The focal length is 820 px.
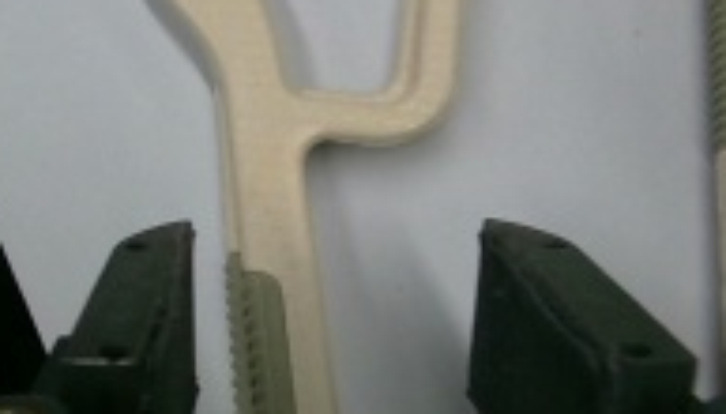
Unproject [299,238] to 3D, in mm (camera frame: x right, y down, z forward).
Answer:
(-10, 5, 126)

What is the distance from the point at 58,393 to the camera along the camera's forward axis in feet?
0.225

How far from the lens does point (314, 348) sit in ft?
0.394

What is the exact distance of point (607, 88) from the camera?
138mm

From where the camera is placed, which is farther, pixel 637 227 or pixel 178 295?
pixel 637 227

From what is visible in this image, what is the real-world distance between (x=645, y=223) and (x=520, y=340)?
0.053m

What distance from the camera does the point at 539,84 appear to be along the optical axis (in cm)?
13.9

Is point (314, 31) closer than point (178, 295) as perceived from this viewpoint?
No

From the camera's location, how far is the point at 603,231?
130 mm

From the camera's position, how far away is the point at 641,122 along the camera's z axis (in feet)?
0.448

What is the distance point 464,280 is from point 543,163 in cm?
2.3

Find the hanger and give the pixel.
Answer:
(280, 163)

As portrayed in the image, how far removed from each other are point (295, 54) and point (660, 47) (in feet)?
0.196

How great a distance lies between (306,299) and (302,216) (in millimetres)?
13

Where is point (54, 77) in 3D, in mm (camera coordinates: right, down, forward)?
(-54, -23, 139)

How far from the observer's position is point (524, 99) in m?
0.138

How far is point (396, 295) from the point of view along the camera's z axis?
127 millimetres

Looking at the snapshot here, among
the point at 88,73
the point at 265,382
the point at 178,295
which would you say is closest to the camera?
the point at 178,295
